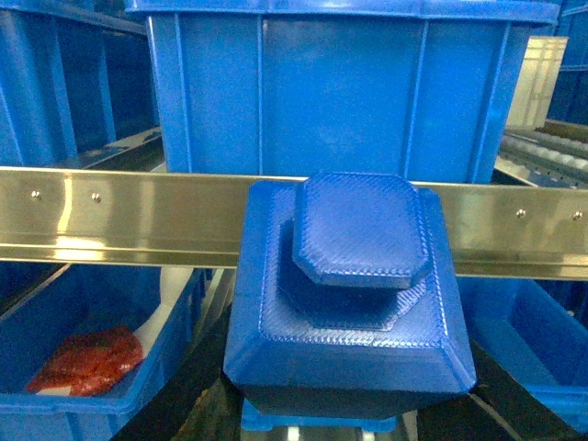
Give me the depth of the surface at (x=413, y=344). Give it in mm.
62 millimetres
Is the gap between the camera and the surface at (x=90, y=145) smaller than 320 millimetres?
No
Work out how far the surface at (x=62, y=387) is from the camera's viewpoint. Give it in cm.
75.0 centimetres
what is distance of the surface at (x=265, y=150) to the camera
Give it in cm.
33.4 centimetres
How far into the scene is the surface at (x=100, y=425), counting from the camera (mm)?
559 millimetres
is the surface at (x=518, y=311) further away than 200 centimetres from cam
No
